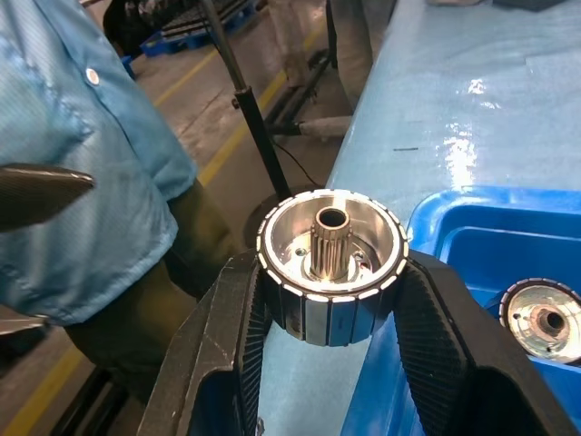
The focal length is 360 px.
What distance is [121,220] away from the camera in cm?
47.7

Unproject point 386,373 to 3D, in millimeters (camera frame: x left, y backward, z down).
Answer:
(-32, -114, 49)

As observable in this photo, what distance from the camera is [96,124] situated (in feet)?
1.426

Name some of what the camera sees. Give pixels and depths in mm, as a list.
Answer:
- metal roller (331,263): 89 mm

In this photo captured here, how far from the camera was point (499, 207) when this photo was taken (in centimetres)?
14.4

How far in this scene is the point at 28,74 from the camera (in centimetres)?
36.3

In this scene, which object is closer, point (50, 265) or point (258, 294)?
point (258, 294)

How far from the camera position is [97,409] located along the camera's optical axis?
95.8 centimetres

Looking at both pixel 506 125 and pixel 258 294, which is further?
pixel 506 125

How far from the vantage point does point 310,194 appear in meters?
0.100

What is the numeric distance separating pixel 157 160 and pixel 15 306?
11.10 inches

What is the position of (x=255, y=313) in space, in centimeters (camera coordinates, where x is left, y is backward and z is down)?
(0.7, -7.5, 2.0)

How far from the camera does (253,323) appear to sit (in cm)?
7.2

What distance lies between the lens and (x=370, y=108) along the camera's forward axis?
0.378m

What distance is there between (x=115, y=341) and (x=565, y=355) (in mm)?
601

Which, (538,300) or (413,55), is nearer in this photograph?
(538,300)

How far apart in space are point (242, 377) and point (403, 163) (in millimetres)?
275

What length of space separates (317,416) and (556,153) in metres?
0.252
